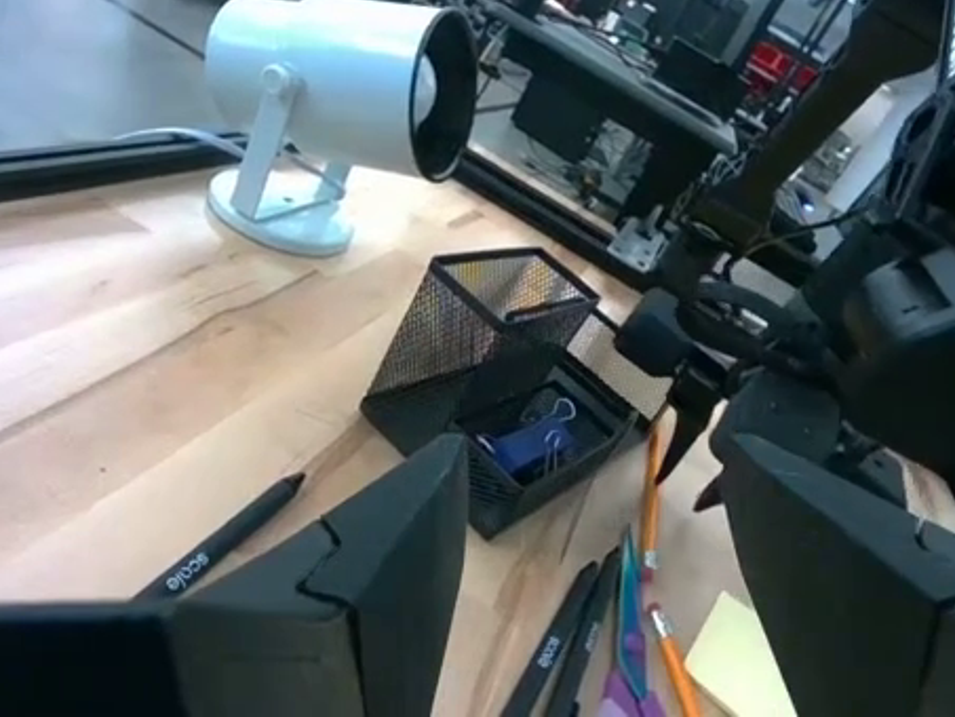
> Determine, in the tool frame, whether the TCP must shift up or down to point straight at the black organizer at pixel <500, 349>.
Go down.
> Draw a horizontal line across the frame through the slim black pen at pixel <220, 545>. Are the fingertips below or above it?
In the frame, the fingertips are above the slim black pen at pixel <220, 545>.
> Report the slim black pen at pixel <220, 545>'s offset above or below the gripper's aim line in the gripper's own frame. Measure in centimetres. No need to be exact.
Roughly 11 centimeters down.
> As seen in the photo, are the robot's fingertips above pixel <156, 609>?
Yep.
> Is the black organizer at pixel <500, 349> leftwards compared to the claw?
yep
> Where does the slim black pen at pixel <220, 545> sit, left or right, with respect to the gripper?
Pretty sure it's left.
